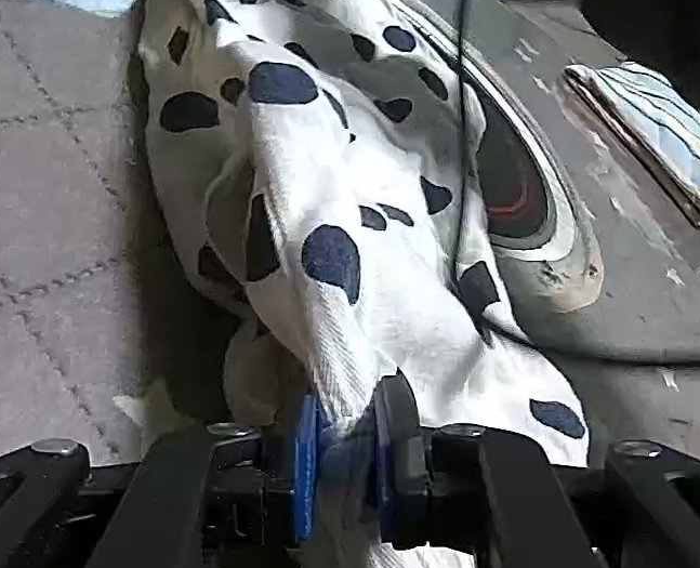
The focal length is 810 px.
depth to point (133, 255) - 0.229 metres.
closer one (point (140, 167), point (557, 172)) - Point (140, 167).
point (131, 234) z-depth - 0.234 metres.
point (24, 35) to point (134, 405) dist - 0.141 metres.
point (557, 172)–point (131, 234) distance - 0.386 metres.
